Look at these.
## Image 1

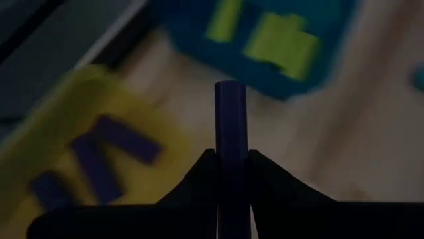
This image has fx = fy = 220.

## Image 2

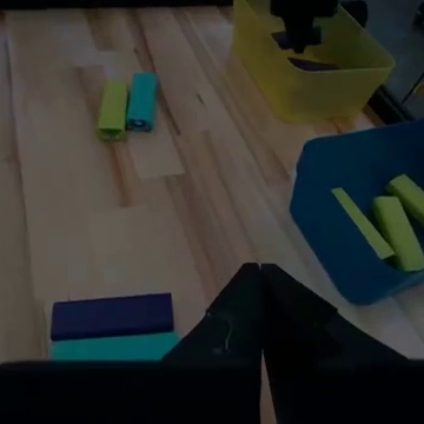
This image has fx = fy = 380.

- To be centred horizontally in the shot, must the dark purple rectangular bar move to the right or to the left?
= right
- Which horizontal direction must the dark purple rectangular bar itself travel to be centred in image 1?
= right
